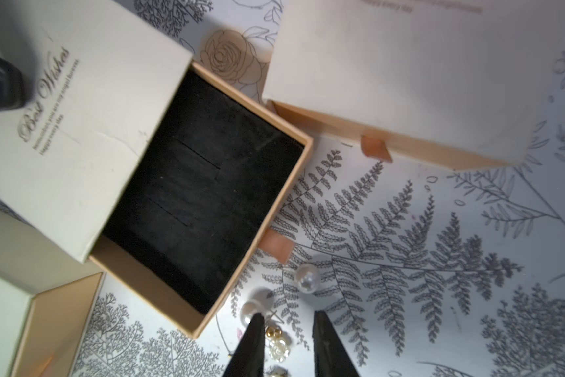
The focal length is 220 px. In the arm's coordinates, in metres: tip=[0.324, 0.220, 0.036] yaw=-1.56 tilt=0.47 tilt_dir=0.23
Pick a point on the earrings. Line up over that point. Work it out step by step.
Earrings: at (278, 347)
Where the gripper would land: (292, 300)
Error right in the image ≈ -0.007 m
Error up in the image ≈ -0.025 m
Image right, in the arm's axes = (cos(yaw), sin(yaw)) = (cos(-1.56), sin(-1.56)) = (0.011, -1.000)
Image up, in the arm's axes = (-sin(yaw), cos(yaw)) = (1.000, 0.011)
Move = error right × image right + error up × image up = -0.007 × (0.011, -1.000) + (-0.025) × (1.000, 0.011) = (-0.025, 0.007) m
New position = tip + move = (0.324, 0.220) + (-0.025, 0.007) = (0.299, 0.227) m
Distance to move = √((-0.025)² + 0.007²) = 0.026 m
Lined up before moving (within 0.02 m)? 0.026 ≥ 0.02, so no
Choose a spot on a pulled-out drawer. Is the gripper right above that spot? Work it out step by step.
Pulled-out drawer: at (203, 190)
Where the gripper would land: (292, 300)
Error right in the image ≈ -0.038 m
Error up in the image ≈ 0.053 m
Image right, in the arm's axes = (cos(yaw), sin(yaw)) = (cos(-1.56), sin(-1.56)) = (0.011, -1.000)
Image up, in the arm's axes = (-sin(yaw), cos(yaw)) = (1.000, 0.011)
Move = error right × image right + error up × image up = -0.038 × (0.011, -1.000) + 0.053 × (1.000, 0.011) = (0.053, 0.039) m
New position = tip + move = (0.324, 0.220) + (0.053, 0.039) = (0.377, 0.259) m
Distance to move = √(0.053² + 0.039²) = 0.066 m
Lined up (within 0.02 m)? 0.066 ≥ 0.02, so no
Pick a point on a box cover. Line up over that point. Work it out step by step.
Box cover: at (81, 119)
Where the gripper would land: (292, 300)
Error right in the image ≈ -0.084 m
Error up in the image ≈ 0.080 m
Image right, in the arm's axes = (cos(yaw), sin(yaw)) = (cos(-1.56), sin(-1.56)) = (0.011, -1.000)
Image up, in the arm's axes = (-sin(yaw), cos(yaw)) = (1.000, 0.011)
Move = error right × image right + error up × image up = -0.084 × (0.011, -1.000) + 0.080 × (1.000, 0.011) = (0.079, 0.085) m
New position = tip + move = (0.324, 0.220) + (0.079, 0.085) = (0.403, 0.305) m
Distance to move = √(0.079² + 0.085²) = 0.116 m
Lined up before moving (within 0.02 m)? 0.116 ≥ 0.02, so no
